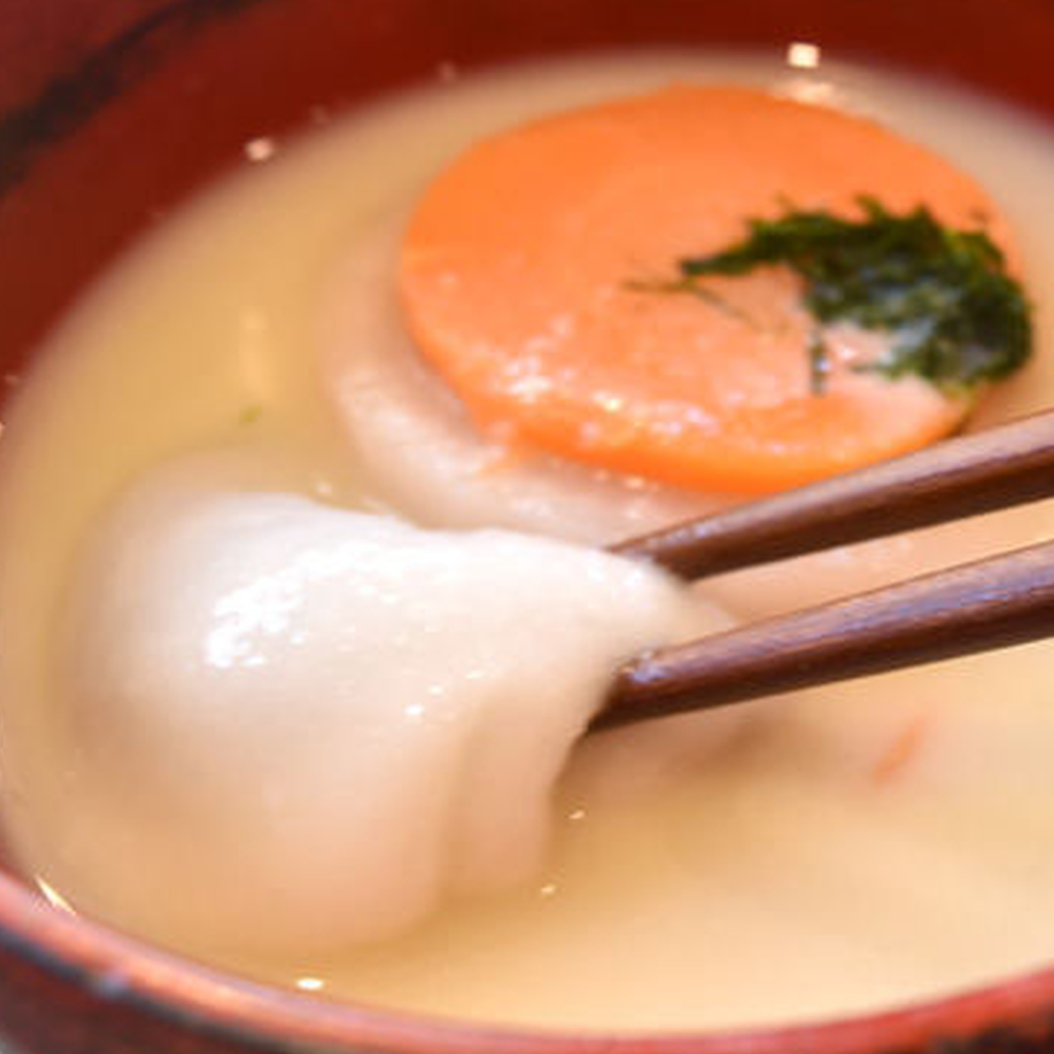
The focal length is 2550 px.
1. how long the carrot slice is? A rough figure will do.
39 mm.
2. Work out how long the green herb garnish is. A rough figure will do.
22 mm.
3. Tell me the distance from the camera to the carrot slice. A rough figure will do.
161 mm.
